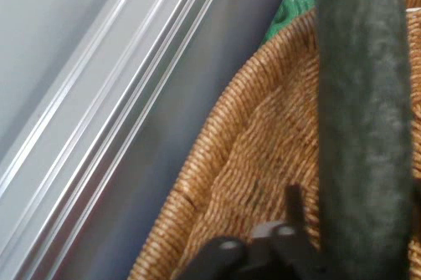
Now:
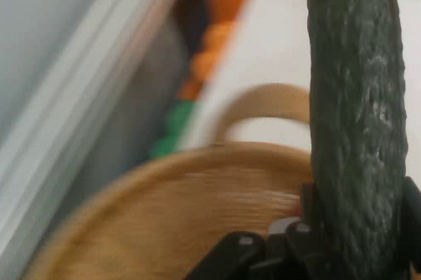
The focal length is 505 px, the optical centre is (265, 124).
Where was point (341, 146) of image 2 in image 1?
moved
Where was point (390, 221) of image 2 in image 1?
moved
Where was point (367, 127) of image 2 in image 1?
moved
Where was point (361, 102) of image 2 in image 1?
moved
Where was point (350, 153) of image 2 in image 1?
moved
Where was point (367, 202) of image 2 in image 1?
moved
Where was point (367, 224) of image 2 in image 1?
moved
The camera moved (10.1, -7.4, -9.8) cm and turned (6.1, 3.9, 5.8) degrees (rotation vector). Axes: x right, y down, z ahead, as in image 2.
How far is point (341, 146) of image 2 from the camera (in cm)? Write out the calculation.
In image 1: it moved, so can't triangulate
Depth by eye ≈ 14.8 cm
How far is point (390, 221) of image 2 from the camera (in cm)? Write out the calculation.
In image 1: it moved, so can't triangulate
Depth by eye ≈ 14.9 cm
